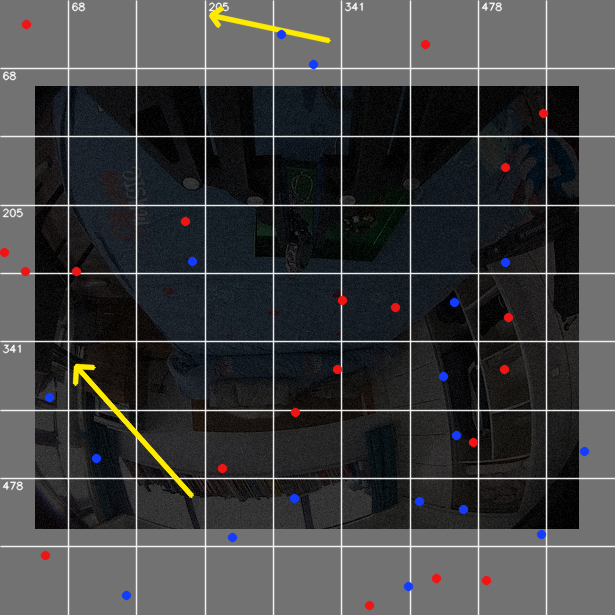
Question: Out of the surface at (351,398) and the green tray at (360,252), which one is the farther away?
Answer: surface at (351,398)

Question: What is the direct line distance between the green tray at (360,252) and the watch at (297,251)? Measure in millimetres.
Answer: 442

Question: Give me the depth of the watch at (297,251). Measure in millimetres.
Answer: 120

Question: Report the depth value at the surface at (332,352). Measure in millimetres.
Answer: 1377

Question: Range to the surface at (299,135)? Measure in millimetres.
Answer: 260

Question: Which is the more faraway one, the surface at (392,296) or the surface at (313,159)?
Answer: surface at (392,296)

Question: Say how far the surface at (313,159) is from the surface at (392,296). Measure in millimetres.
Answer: 637

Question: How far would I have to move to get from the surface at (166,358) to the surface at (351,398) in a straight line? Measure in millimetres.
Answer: 1622

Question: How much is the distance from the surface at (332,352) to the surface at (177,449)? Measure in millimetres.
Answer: 1534

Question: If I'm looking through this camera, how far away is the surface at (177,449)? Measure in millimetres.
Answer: 1153

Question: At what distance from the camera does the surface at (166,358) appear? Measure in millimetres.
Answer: 1399

